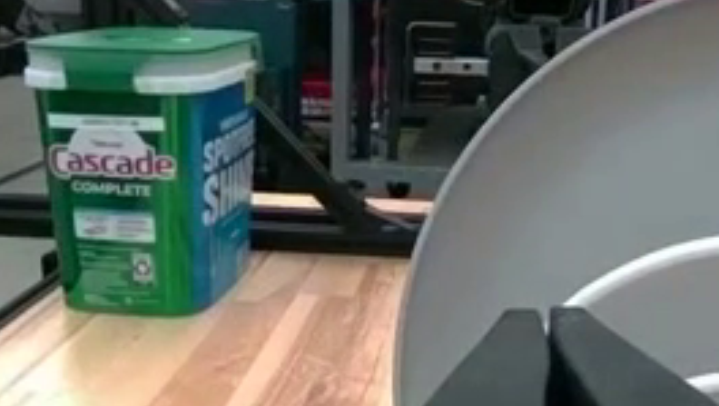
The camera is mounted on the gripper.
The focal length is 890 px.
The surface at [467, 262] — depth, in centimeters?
29.9
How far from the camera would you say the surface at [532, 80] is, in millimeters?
287
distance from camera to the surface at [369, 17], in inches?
107.1
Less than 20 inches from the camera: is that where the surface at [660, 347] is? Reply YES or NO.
YES
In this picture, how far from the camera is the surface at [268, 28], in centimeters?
251.0
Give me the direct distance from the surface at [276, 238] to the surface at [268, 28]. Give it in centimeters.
180.9
